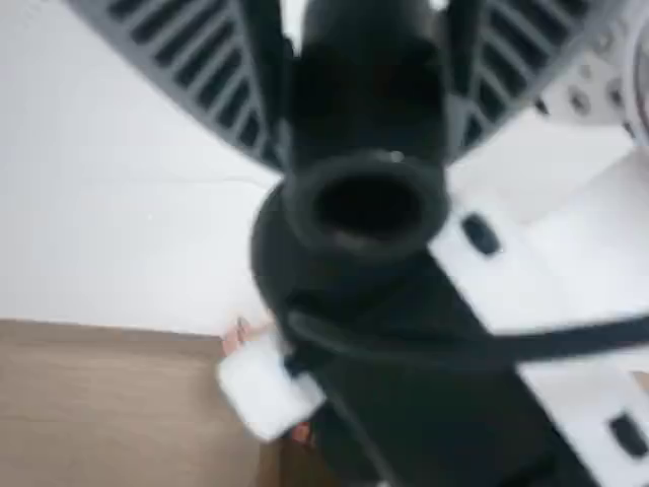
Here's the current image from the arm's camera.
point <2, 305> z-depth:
37 centimeters.
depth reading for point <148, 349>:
32 centimeters.
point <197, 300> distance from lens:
33 centimeters.
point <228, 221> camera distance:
34 centimeters.
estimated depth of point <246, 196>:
34 centimeters.
